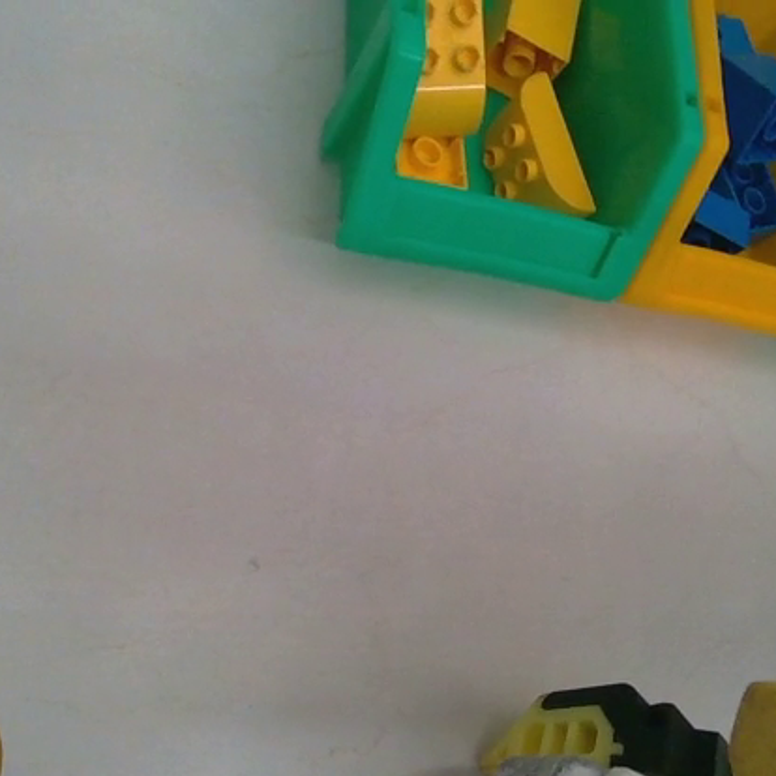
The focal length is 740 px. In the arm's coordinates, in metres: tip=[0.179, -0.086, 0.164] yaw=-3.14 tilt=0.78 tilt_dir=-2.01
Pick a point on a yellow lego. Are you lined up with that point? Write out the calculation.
Yellow lego: pixel (531, 160)
Going straight down, the gripper lands at: (174, 671)
Gap right in the image ≈ 0.125 m
Gap up in the image ≈ 0.194 m
Image right, in the arm's axes = (cos(yaw), sin(yaw)) = (cos(-3.14), sin(-3.14)) = (-1.000, -0.002)
Image up, in the arm's axes = (-sin(yaw), cos(yaw)) = (0.002, -1.000)
Move = gap right * image right + gap up * image up = 0.125 * (-1.000, -0.002) + 0.194 * (0.002, -1.000) = (-0.125, -0.194) m
New position = tip + move = (0.179, -0.086) + (-0.125, -0.194) = (0.054, -0.280) m
Distance to move = sqrt((-0.125)^2 + (-0.194)^2) = 0.231 m
Lined up (within 0.02 m)? 0.231 >= 0.02, so no
